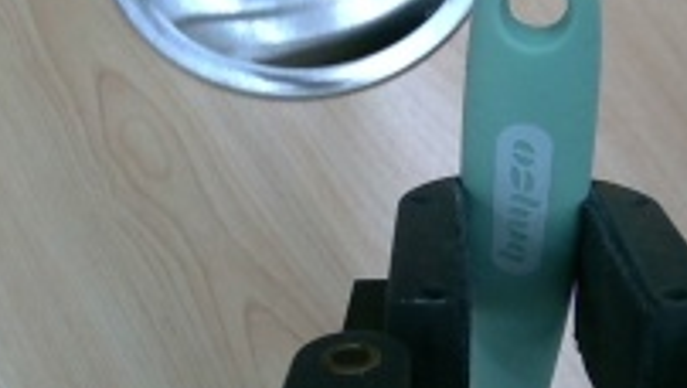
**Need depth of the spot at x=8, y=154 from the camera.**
That's 26.8 cm.

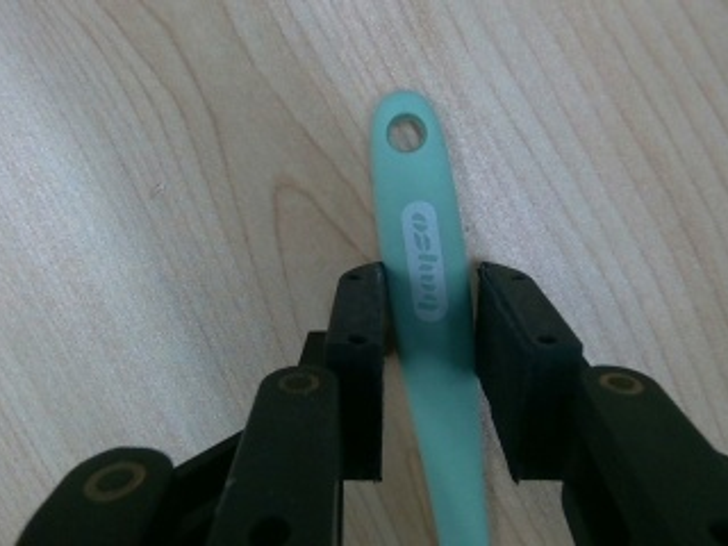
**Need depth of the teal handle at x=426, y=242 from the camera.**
That's 9.7 cm.

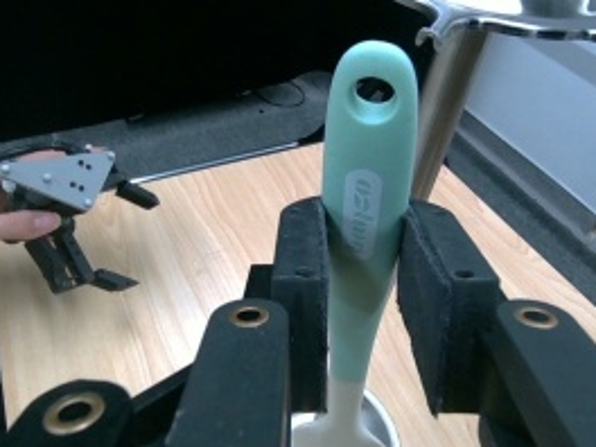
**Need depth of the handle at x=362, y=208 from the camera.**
That's 9.7 cm.

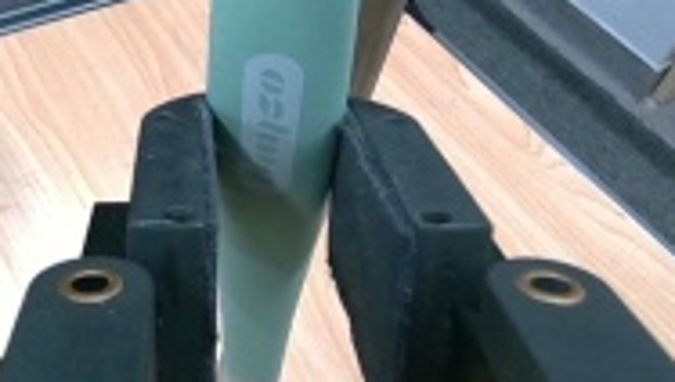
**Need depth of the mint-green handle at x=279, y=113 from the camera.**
That's 9.7 cm.

